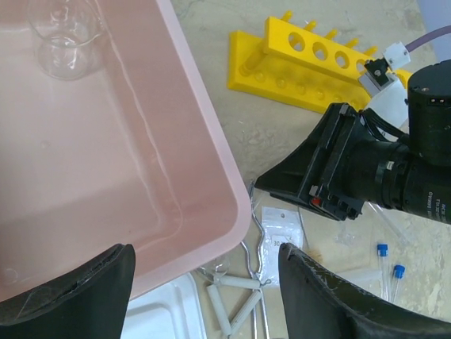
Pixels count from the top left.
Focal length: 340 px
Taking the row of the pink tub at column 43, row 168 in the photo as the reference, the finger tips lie below it.
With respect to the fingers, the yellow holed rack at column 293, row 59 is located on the right.
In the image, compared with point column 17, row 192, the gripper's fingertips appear lower.
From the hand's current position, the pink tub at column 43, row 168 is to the left.
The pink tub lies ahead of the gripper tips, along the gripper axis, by 15.3cm.
